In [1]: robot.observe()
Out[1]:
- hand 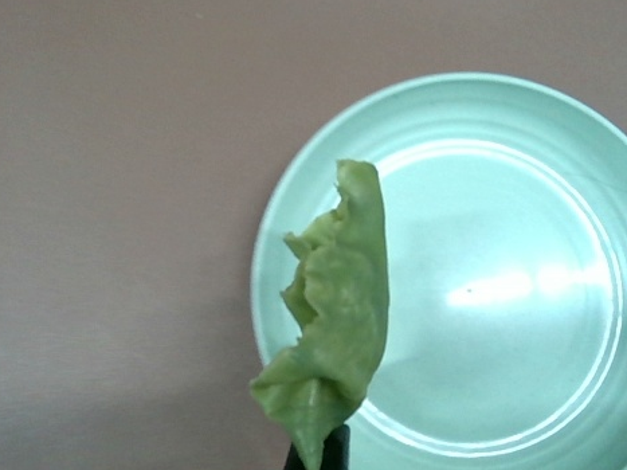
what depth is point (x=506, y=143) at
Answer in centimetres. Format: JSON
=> {"value_cm": 25.8}
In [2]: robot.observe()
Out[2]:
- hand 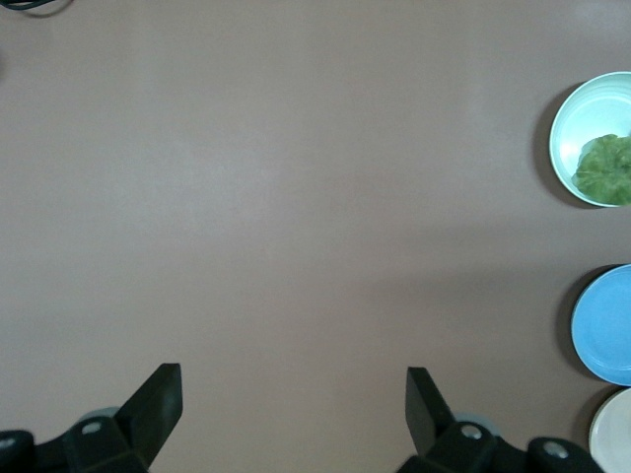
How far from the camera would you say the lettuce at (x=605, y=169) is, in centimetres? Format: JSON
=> {"value_cm": 59.0}
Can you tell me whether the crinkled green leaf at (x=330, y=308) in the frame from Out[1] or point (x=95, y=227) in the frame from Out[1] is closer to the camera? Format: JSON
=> {"value": "crinkled green leaf at (x=330, y=308) in the frame from Out[1]"}
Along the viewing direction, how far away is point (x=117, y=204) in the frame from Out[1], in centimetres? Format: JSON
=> {"value_cm": 26.2}
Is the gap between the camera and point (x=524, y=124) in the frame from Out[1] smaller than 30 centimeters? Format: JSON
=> {"value": true}
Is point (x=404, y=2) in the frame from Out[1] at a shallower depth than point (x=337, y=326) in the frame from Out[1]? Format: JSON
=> {"value": false}
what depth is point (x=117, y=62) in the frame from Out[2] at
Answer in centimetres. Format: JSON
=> {"value_cm": 60.2}
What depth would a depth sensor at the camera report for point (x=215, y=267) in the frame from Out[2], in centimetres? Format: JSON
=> {"value_cm": 62.6}
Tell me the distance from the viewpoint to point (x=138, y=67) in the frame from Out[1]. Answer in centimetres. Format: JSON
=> {"value_cm": 27.8}
